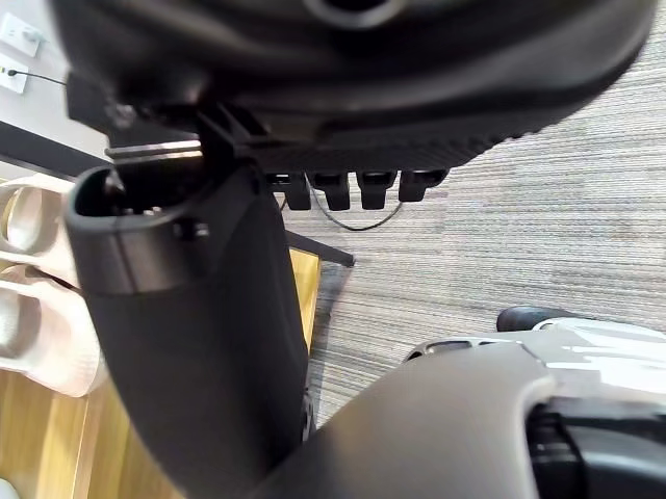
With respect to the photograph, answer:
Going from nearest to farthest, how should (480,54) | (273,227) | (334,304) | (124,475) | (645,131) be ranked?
(480,54) → (273,227) → (124,475) → (645,131) → (334,304)

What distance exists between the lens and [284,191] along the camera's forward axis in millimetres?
97

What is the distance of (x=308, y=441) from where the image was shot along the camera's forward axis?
0.067 m

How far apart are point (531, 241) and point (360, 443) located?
57.4 centimetres

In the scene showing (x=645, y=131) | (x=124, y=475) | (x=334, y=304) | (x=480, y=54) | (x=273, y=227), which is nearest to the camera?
(x=480, y=54)

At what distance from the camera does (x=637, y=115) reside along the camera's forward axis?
0.485 metres

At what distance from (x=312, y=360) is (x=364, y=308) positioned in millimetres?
174

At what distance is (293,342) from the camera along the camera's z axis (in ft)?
0.223

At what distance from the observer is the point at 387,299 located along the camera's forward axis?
2.111ft

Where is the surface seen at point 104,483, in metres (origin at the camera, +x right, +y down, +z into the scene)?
(-0.237, 0.231, 0.315)

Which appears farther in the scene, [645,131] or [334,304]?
[334,304]

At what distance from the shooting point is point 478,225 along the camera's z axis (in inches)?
22.73

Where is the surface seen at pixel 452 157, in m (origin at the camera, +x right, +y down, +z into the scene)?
(0.025, -0.021, 0.068)

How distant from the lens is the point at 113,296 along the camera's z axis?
0.142ft

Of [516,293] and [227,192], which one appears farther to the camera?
[516,293]

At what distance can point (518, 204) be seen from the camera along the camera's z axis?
0.549m

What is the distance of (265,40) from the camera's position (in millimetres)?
39

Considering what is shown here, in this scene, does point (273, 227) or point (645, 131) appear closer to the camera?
point (273, 227)

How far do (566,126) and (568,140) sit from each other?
2.7cm

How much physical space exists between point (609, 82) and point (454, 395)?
0.194ft

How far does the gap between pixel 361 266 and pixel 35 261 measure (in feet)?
1.685

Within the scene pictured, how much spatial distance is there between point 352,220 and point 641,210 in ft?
1.609

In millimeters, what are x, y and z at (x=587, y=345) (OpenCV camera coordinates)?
(88, 32, 111)
